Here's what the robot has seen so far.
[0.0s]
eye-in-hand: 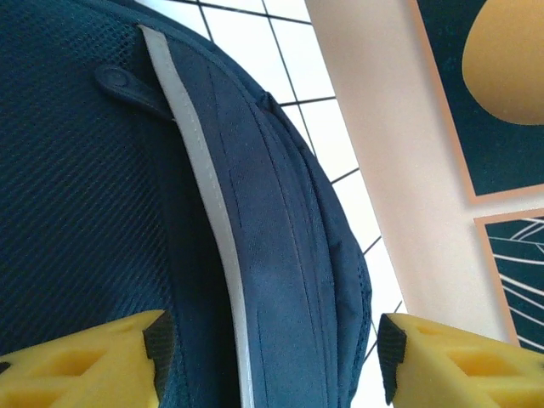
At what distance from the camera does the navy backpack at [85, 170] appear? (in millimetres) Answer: 107
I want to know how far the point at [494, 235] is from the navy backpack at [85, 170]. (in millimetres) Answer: 515
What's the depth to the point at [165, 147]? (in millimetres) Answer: 126
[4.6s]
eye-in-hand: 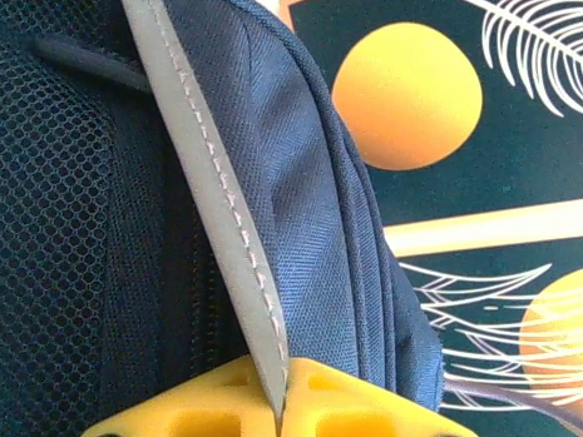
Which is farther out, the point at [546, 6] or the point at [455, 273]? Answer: point at [455, 273]
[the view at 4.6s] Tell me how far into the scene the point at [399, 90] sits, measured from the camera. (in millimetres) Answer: 611
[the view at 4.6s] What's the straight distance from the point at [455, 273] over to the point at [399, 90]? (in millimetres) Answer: 241
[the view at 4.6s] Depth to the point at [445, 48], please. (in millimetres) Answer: 580
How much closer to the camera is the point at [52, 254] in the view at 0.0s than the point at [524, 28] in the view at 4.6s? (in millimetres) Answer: 452
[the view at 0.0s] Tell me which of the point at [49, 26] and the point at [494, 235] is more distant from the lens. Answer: point at [494, 235]
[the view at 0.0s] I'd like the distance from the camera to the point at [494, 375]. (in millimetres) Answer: 67
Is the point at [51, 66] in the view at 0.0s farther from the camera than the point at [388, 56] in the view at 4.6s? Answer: No.
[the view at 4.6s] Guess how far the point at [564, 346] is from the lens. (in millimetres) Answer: 612
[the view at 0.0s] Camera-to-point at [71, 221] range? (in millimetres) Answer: 101
